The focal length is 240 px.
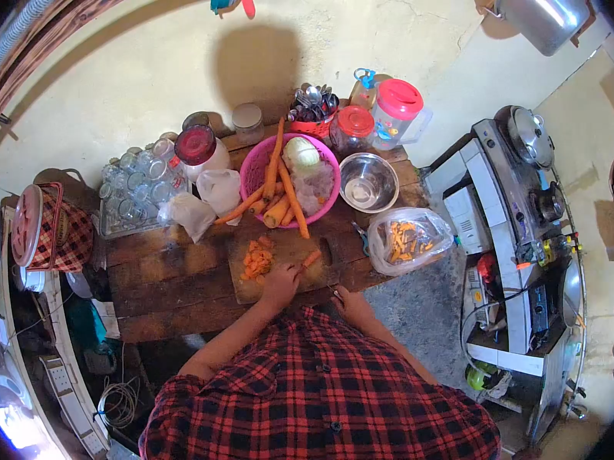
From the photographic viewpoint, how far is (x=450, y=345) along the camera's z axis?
4.572 ft

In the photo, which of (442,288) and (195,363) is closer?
(195,363)

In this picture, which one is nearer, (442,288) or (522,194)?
(522,194)

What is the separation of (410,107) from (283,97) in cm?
37.0

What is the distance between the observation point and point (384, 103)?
538 millimetres

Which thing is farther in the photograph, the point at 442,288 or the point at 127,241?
the point at 442,288

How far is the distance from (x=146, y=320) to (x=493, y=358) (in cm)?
197.8

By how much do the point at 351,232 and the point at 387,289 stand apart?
3.183ft

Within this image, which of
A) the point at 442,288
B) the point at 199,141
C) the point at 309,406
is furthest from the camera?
the point at 442,288

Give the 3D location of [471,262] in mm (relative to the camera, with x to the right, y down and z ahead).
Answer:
(1272, 257, 1502)

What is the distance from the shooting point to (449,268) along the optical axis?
1529 millimetres

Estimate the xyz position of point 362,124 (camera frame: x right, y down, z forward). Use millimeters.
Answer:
(155, -292, 600)

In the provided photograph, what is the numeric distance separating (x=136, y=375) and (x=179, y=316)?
1.227 meters

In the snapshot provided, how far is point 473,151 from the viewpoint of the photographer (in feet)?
3.588

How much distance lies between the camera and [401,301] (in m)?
1.438

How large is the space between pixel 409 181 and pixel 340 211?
0.267 meters

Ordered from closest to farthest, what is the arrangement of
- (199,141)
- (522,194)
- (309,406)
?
(309,406) → (199,141) → (522,194)

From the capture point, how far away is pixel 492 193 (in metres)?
1.005

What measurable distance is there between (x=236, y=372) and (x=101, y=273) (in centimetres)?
75.0

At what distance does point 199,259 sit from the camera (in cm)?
61.6

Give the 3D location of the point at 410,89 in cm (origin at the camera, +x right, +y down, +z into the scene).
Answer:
(28.2, -38.0, 51.7)

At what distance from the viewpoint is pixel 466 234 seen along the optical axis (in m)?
1.457

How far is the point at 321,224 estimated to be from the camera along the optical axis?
0.651 meters
